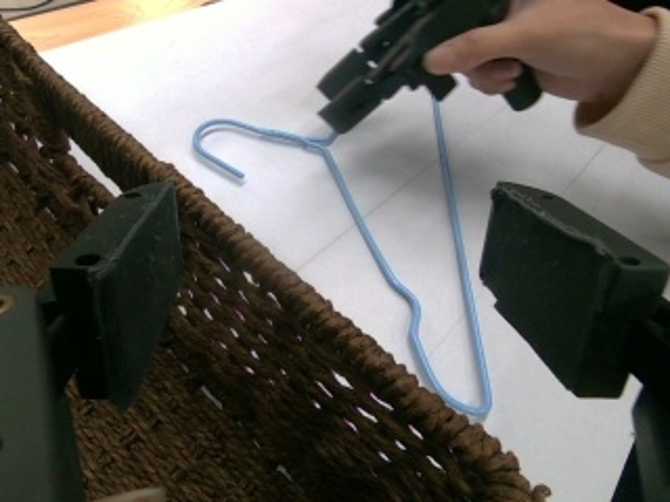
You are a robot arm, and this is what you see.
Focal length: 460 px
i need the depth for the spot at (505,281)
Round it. About 11 centimeters from the camera.
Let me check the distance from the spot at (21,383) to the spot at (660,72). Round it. The distance is about 34 centimeters.
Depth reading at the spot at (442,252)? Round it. Maybe 32 centimeters.
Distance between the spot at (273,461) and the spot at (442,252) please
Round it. About 18 centimeters, straight-line.
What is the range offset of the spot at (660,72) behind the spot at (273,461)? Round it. 7 centimeters more distance.
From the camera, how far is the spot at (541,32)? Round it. Around 27 centimeters.
